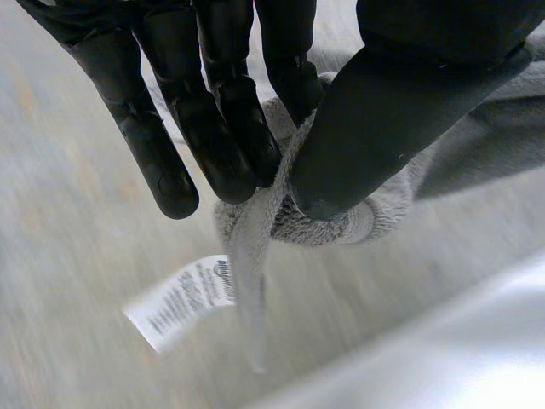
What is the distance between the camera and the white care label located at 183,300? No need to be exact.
~53 centimetres.

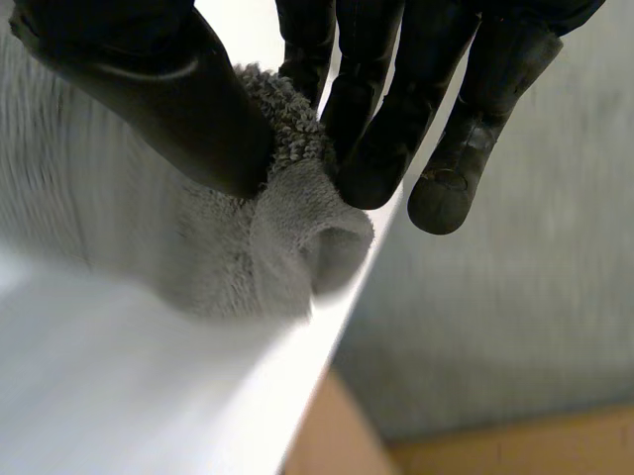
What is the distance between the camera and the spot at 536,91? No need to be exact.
~52 centimetres.

